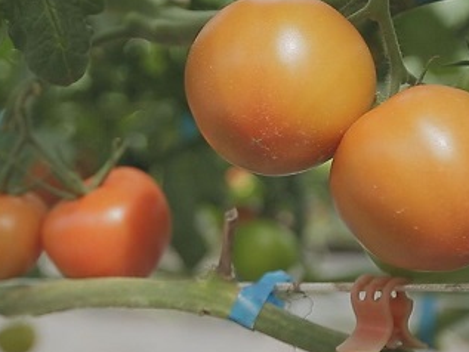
[request] What distance is the orange-red tomato near (428, 179) from the camera at?
[reply] 45.6 cm.
[request] Give an estimate of the distance between the ripe orange tomato near (278, 82) and the orange-red tomato near (428, 179).
[reply] 6.5 cm.
[request] Find the distance between the ripe orange tomato near (278, 82) and the camera.
[reply] 46.7 cm.
